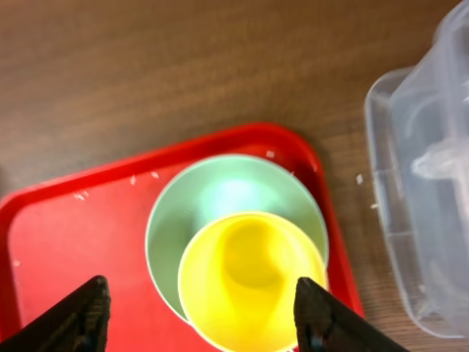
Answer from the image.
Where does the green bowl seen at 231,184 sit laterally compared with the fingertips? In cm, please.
Right by 2.2 cm.
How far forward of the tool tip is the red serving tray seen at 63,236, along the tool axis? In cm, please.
16.2 cm.
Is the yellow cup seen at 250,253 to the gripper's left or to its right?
Right.
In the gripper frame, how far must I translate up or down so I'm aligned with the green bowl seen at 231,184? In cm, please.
Down by 3.6 cm.
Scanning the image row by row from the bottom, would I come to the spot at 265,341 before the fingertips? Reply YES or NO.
YES.
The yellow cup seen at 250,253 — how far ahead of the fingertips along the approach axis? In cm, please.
12.2 cm.
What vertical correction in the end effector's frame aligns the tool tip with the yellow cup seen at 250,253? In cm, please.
Down by 8.2 cm.
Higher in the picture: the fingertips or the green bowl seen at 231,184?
The green bowl seen at 231,184.
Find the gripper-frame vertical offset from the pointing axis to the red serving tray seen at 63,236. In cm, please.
Down by 9.6 cm.
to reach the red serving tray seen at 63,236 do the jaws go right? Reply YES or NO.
NO.
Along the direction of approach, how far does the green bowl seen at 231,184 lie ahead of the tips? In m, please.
0.145 m.
